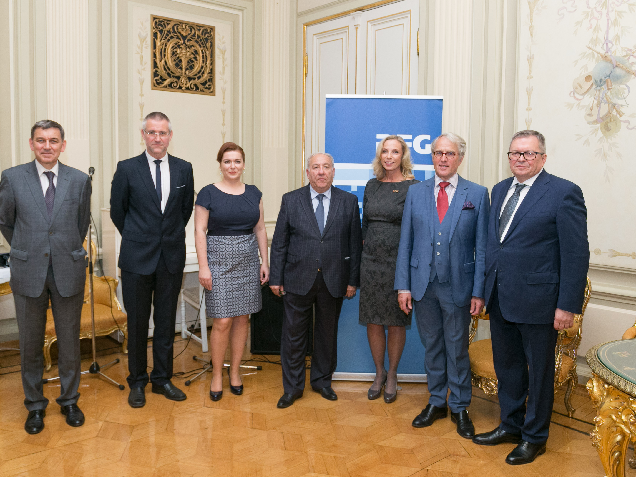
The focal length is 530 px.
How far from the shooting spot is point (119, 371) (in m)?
3.98

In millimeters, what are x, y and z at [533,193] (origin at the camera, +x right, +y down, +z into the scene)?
(1060, -222, 2624)

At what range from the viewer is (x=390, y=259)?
330cm

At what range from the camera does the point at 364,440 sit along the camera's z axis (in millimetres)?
2922

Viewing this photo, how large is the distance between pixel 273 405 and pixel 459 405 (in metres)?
1.16

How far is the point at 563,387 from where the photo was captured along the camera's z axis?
3670 mm

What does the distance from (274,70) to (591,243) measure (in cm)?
371

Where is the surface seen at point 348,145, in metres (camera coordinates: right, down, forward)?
(0.22, -0.66, 3.81)

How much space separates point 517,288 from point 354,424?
1.24m

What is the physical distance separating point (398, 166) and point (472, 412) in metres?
1.62

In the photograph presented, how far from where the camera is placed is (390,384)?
3519mm

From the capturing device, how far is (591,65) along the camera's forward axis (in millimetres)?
3634

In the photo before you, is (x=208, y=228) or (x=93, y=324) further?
(x=93, y=324)

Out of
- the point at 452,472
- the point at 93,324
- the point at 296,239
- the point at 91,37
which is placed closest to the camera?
the point at 452,472

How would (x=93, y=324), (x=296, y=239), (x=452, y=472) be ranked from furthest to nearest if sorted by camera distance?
(x=93, y=324) → (x=296, y=239) → (x=452, y=472)

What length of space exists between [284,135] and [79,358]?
352cm

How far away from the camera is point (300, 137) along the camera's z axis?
19.3 ft

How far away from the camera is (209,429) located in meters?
3.02

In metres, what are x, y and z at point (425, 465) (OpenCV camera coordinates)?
(0.53, 1.13, 2.66)

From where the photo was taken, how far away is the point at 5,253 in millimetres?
3942

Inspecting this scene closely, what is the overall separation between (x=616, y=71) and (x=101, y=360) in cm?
431

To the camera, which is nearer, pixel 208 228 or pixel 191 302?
pixel 208 228

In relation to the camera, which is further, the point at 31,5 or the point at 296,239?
the point at 31,5
